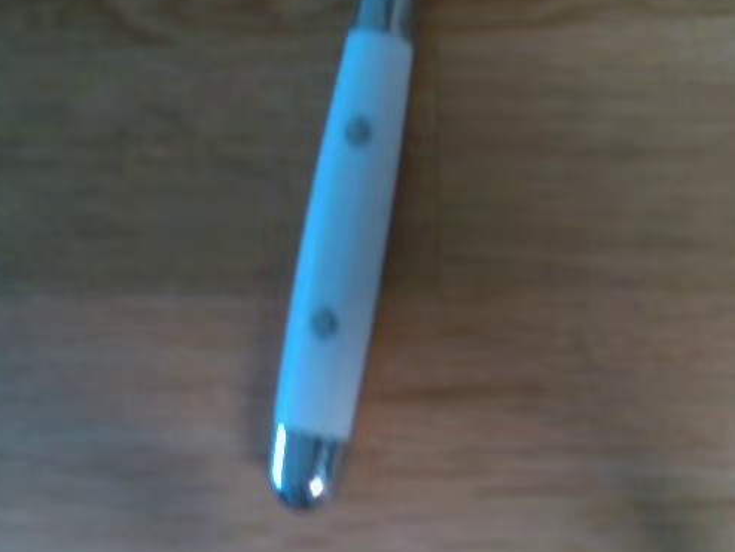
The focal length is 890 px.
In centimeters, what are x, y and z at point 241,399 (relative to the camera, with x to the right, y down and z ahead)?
(-2.5, 2.5, 17.9)

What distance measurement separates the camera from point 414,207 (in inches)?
7.03

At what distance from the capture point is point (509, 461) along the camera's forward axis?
170 millimetres

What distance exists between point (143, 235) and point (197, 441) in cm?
4.4

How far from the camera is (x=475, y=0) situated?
18.2cm

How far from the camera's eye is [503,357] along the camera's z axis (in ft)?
0.567

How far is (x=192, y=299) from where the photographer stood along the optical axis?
182mm

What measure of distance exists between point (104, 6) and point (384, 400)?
104mm

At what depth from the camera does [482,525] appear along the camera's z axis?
0.170m

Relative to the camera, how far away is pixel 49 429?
7.21 inches

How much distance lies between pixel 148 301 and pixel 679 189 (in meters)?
0.108

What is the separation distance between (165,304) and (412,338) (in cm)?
5.1

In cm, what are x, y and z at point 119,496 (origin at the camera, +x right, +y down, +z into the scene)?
(-4.9, 4.4, 18.0)

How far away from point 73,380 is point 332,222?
64mm

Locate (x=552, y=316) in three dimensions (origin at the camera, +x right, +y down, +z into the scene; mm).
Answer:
(36, 8, 172)

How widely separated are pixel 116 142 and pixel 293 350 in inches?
2.44

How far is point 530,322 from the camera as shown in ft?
0.567

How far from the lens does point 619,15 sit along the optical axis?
177mm
